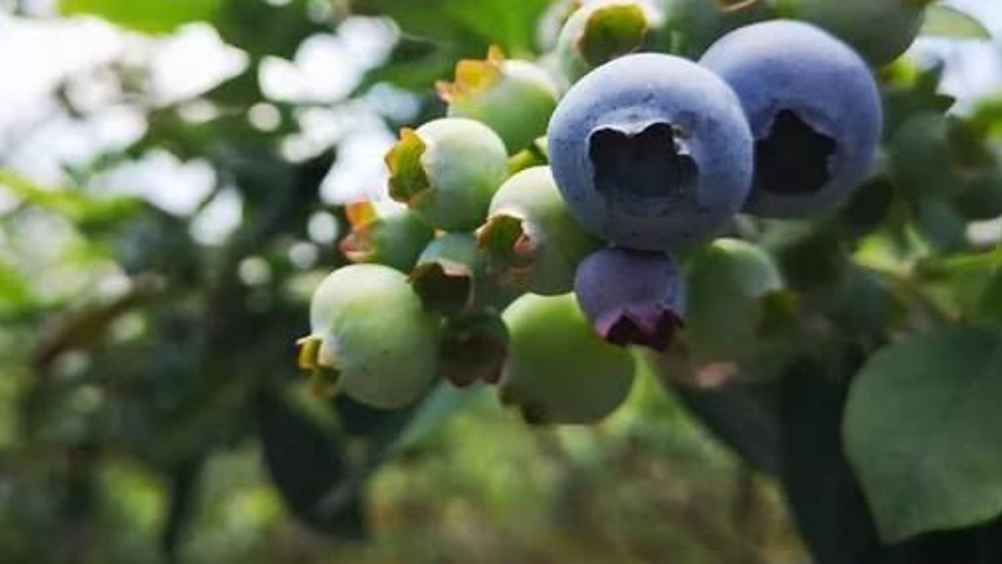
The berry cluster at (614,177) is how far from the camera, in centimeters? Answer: Close to 14.5 centimeters.
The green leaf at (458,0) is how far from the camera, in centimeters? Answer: Close to 23.3 centimeters.
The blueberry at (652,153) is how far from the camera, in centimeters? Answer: Close to 14.4 centimeters.
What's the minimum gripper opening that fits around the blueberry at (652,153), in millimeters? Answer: Around 16 millimeters across.
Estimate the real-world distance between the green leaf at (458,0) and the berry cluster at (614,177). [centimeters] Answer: Somewhere around 9.2 centimeters.
